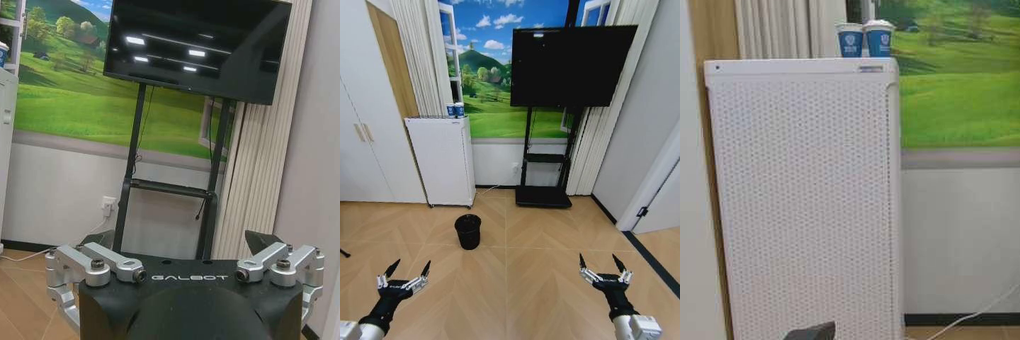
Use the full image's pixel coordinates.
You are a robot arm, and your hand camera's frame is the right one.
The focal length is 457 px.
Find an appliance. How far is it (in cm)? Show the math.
Pixel: (803, 208)
Edge pixels: (720, 216), (899, 212)
Span in the image = √((899 - 720)² + (216 - 212)²) = 179 px
Real span ≈ 55.5 cm
Depth = focal length × real span / span in the image = 457 × 55.5 / 179 = 141.7 cm
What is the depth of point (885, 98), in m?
1.326
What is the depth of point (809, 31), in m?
1.634
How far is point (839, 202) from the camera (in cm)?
139.5
